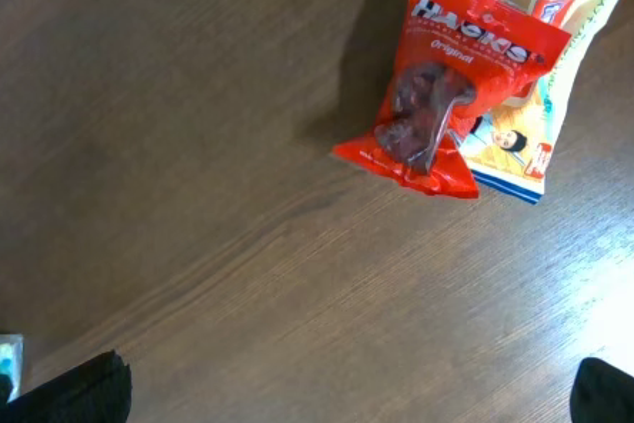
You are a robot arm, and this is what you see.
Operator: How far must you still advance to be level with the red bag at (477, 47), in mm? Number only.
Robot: 257
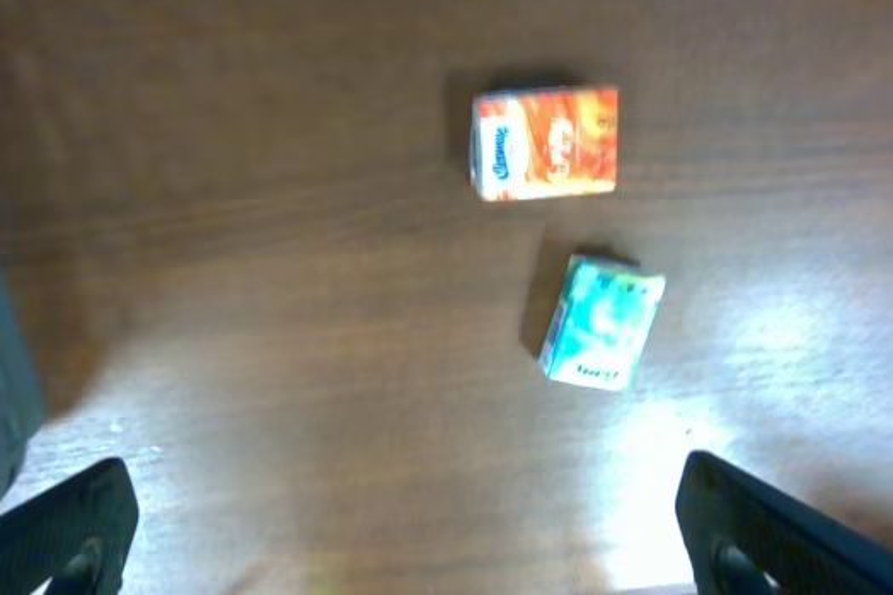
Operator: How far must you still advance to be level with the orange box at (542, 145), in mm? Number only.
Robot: 229
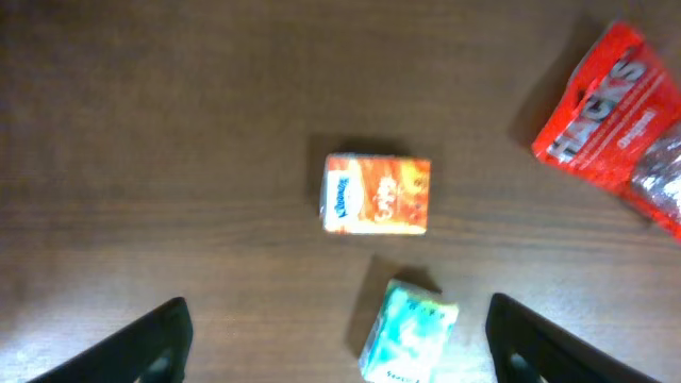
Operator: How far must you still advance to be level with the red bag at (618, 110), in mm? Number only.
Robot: 188
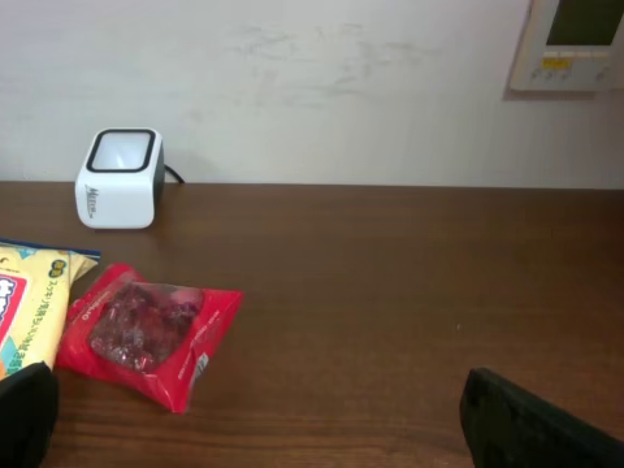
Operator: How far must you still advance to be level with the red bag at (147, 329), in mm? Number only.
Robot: 168
